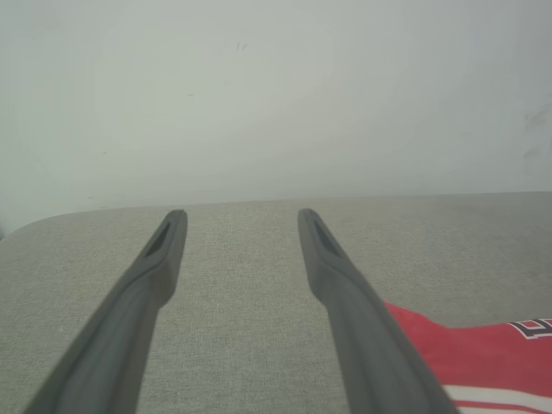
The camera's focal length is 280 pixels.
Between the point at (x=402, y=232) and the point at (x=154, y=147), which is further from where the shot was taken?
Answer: the point at (x=154, y=147)
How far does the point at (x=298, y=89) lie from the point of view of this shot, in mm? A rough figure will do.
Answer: around 598 mm
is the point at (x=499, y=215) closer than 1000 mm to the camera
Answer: yes
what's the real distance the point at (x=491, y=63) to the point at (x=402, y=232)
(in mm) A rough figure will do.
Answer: around 513 mm
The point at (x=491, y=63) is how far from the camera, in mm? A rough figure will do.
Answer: around 628 mm
